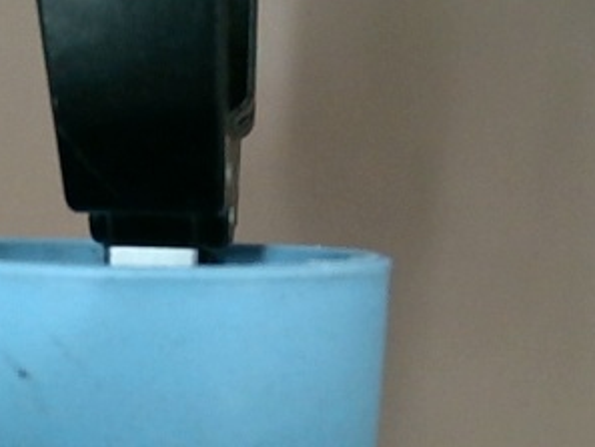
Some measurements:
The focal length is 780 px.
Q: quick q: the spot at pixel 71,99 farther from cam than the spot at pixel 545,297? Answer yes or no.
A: no
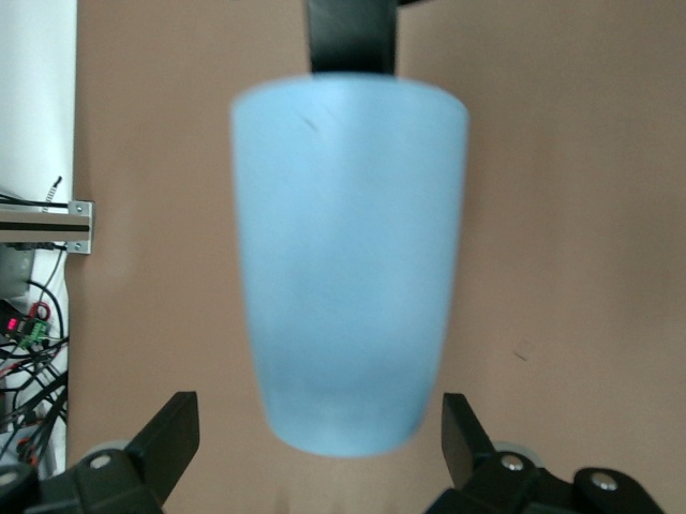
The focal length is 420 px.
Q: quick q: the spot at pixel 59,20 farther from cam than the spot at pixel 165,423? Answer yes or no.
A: yes
